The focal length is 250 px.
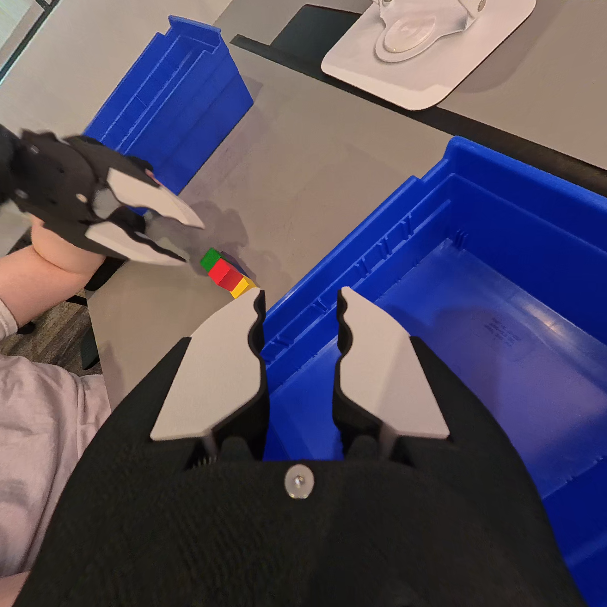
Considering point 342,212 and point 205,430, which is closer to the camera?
point 205,430

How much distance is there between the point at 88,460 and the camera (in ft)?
0.188

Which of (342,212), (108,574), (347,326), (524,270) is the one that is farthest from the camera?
(342,212)

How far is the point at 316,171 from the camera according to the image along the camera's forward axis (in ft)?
1.135

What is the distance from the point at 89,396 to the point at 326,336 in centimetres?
47.1

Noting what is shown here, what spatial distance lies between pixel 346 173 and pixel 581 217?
242 mm

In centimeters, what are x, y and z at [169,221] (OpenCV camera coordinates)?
(-24.3, -15.0, 46.3)

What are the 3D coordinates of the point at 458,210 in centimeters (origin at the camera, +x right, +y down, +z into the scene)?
(12.6, -7.6, 20.8)

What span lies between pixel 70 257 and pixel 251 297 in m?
0.493

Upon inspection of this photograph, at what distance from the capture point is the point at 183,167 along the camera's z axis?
1.467 ft

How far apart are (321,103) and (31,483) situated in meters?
0.653

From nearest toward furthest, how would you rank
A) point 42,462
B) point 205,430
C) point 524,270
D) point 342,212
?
1. point 205,430
2. point 524,270
3. point 342,212
4. point 42,462

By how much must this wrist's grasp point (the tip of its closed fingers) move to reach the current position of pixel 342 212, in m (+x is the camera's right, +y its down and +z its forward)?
(0.049, -0.105, 0.165)

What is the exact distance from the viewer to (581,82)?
237 millimetres

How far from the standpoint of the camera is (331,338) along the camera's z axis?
26.6cm

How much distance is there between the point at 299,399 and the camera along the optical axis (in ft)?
0.877

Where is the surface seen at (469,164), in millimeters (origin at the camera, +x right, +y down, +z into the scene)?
(110, -92, 169)

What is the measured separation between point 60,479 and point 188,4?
3.151 meters

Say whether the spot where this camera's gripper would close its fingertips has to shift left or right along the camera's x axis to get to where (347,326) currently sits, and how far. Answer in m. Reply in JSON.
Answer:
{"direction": "right", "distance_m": 0.018}

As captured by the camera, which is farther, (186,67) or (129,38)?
(129,38)

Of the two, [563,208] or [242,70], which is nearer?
[563,208]

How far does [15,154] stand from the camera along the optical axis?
0.208 meters

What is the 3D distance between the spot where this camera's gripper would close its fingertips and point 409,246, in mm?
128

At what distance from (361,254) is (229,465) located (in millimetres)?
171

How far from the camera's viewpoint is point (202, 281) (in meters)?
0.383

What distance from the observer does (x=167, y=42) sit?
47.3 centimetres

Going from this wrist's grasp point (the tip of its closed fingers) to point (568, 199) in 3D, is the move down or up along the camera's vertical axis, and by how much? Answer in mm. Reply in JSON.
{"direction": "up", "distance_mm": 49}
